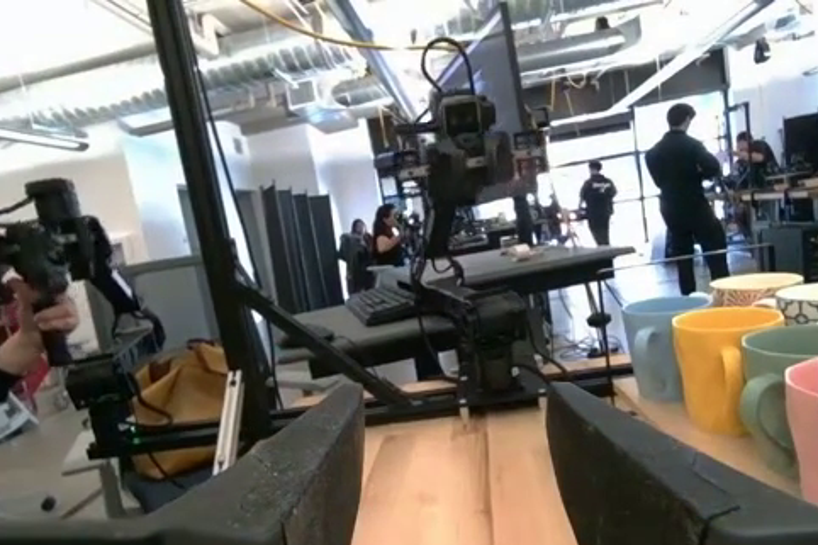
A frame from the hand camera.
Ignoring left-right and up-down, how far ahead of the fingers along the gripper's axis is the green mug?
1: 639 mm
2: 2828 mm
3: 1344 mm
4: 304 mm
4: 304 mm
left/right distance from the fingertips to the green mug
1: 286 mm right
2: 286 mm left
1: 286 mm right
